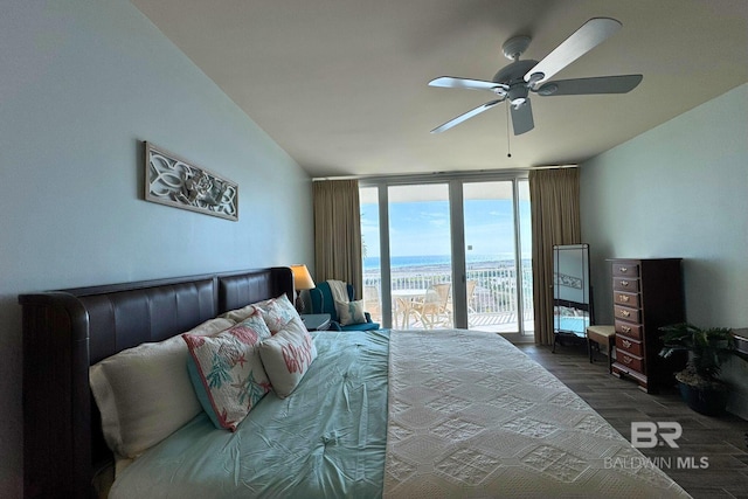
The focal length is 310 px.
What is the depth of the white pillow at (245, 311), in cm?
189.9
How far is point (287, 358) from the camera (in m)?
1.537
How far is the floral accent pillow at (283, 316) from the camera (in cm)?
213.7
